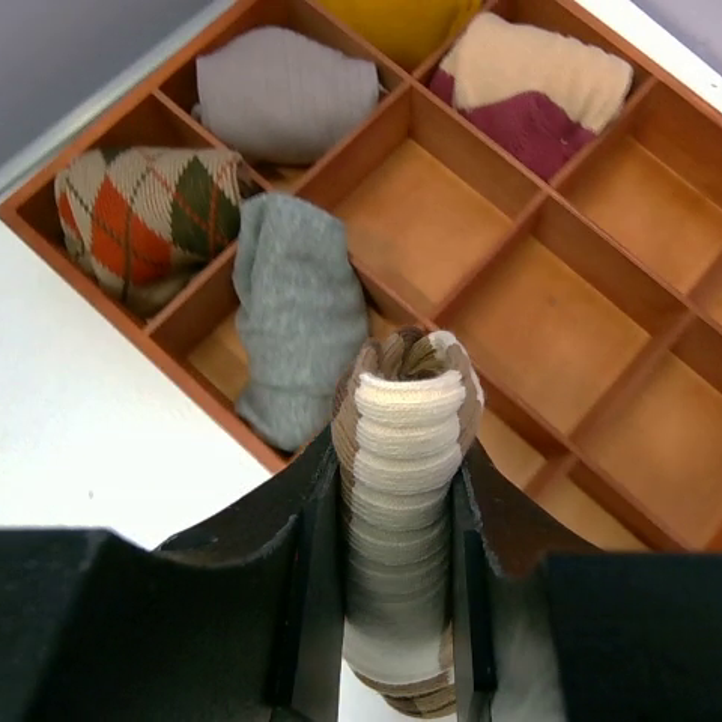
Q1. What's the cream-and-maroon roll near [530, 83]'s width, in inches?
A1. 3.1 inches

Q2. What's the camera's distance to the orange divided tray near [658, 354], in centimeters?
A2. 25.2 centimeters

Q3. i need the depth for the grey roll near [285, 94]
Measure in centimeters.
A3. 26.7 centimeters

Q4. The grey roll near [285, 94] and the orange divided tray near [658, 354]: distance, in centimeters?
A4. 20.3 centimeters

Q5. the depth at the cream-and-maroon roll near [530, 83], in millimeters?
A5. 267 millimeters

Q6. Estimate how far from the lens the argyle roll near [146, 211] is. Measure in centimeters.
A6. 23.8 centimeters

